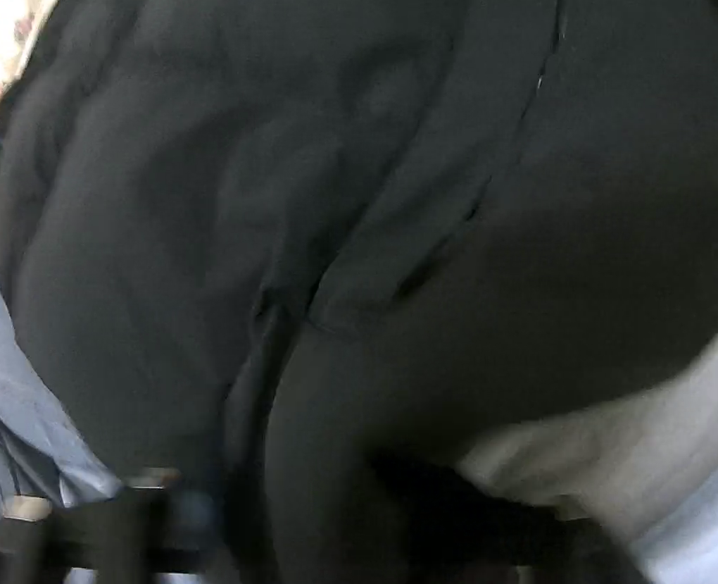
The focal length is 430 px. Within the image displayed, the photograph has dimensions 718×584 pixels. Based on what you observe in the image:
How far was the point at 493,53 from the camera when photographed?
105mm

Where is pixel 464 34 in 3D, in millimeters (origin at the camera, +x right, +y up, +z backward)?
(34, 76, -111)

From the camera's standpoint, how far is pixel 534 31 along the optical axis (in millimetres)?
108

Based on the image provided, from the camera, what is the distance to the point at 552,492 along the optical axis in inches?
3.27

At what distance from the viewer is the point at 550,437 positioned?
83 mm

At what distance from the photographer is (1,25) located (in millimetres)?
526

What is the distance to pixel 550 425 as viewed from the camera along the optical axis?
0.084 m

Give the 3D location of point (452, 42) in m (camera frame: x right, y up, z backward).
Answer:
(0.030, 0.073, -0.111)

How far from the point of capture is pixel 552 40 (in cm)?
10.7

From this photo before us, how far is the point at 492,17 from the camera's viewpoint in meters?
0.111

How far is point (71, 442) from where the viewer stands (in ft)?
0.904
